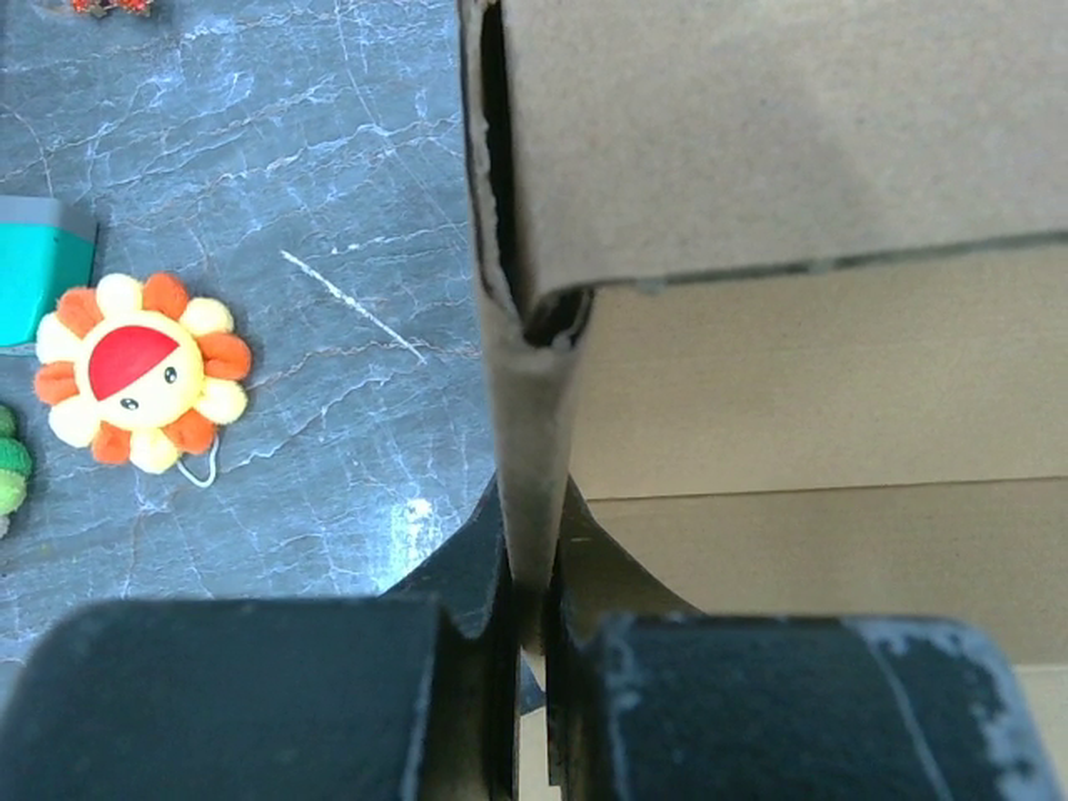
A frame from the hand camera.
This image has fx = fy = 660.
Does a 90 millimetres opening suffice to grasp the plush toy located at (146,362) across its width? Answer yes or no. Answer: yes
